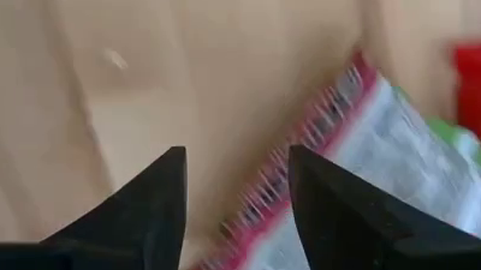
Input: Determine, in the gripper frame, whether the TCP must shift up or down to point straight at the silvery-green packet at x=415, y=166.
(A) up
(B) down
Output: (B)
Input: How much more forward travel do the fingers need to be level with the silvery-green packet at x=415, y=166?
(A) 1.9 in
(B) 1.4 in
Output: (A)
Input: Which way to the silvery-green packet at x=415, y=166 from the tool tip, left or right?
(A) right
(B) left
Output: (A)
